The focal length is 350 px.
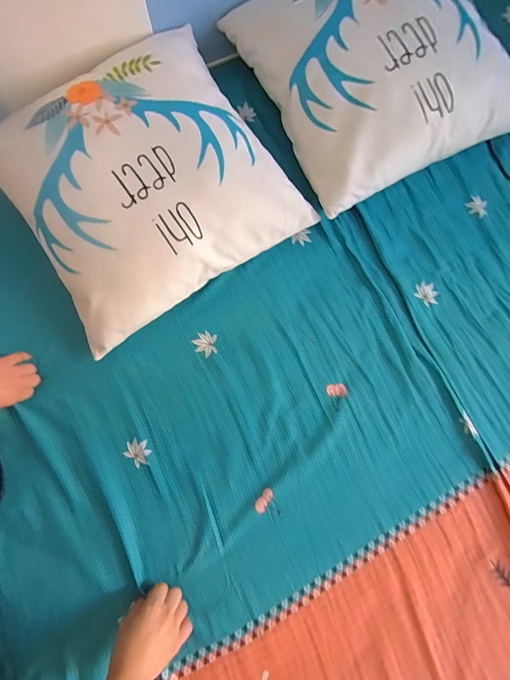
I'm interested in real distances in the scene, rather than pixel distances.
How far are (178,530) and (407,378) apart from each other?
41.3cm

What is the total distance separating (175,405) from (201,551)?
0.683 feet

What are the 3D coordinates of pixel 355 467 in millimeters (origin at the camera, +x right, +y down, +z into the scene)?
(147, 189, 535)

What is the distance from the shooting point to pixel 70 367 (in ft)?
1.74

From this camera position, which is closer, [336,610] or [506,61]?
[336,610]

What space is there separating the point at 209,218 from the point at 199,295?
0.12 meters

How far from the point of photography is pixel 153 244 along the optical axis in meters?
0.49

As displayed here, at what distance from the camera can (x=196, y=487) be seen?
519mm

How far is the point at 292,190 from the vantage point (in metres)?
0.55

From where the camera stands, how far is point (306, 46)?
535mm

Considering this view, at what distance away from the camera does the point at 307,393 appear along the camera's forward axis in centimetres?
55.6

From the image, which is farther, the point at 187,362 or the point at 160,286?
the point at 187,362

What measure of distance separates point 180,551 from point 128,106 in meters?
0.65

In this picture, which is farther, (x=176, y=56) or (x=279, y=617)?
(x=176, y=56)

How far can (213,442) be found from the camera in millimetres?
534

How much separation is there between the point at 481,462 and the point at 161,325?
529 millimetres

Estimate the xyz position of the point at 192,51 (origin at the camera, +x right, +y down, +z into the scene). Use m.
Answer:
(-0.104, -0.469, 0.554)

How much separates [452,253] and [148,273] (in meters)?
0.51

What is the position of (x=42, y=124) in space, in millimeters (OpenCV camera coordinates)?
(-314, -317, 496)

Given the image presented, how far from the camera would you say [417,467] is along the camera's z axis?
53.6 centimetres

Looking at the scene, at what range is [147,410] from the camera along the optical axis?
53.9 centimetres
